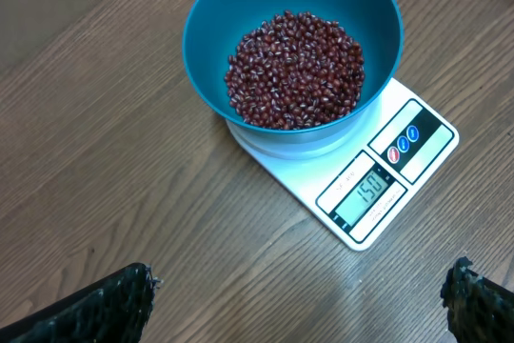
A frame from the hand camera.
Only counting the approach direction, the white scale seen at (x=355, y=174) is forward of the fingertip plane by 0.181 m.
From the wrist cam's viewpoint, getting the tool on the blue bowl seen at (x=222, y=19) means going up.
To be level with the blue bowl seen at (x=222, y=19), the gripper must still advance 0.233 m.
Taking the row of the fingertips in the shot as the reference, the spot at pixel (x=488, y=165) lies above it.
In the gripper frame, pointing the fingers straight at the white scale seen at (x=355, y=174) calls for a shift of 0.048 m right and 0.053 m down.
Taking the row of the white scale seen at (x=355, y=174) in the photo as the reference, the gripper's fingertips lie below it.
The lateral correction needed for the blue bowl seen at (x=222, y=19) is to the left.
